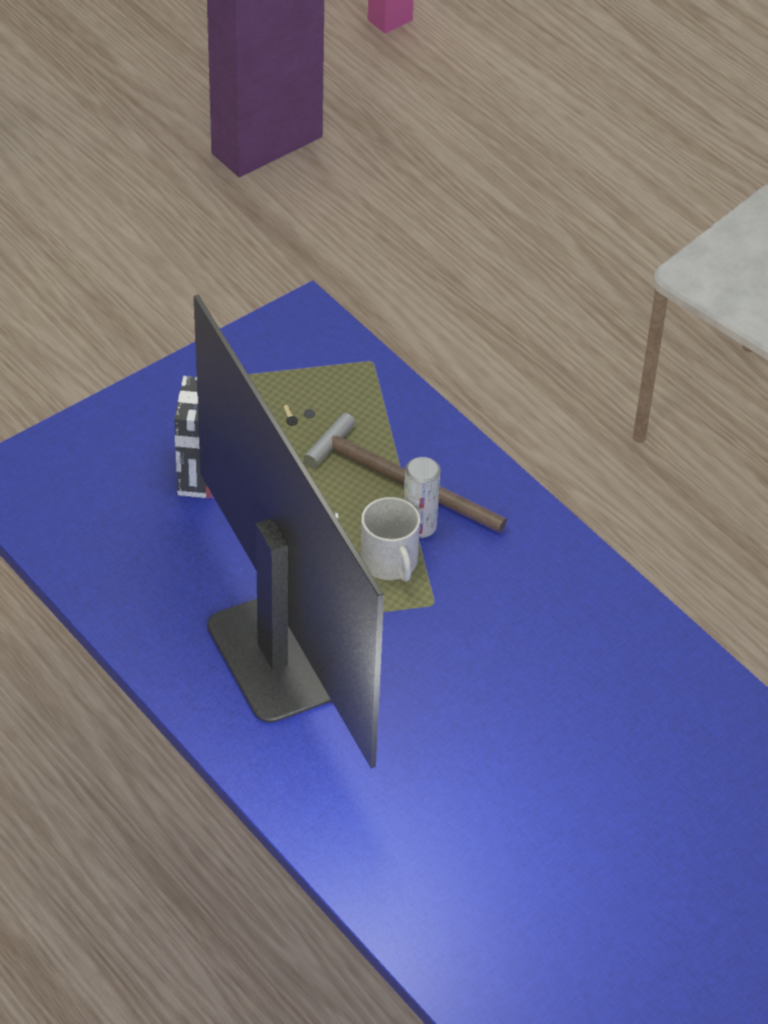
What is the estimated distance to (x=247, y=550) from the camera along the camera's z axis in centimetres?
364.1

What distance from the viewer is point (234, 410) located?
3.468 m

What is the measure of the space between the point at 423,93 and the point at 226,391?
261.7cm

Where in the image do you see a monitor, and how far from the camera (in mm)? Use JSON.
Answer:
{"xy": [293, 556], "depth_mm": 3424}

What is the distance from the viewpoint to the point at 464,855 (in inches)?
134.94

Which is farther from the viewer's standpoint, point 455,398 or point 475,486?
point 455,398

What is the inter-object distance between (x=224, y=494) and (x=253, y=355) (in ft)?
1.537

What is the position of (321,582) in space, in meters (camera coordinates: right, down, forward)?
(-0.085, 0.095, 3.338)

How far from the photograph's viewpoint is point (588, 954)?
3.328m

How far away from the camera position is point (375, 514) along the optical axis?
3.759 m

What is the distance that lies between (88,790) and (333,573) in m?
1.437

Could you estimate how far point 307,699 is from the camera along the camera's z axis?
3.586 metres

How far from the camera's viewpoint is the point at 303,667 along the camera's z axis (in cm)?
362.5

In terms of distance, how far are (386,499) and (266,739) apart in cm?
43.2

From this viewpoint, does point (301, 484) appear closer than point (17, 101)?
Yes

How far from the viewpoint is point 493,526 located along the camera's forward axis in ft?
12.504

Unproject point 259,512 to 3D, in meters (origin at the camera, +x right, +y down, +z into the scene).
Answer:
(-0.177, 0.001, 3.515)

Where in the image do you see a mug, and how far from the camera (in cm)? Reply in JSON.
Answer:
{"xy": [390, 538], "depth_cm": 380.5}
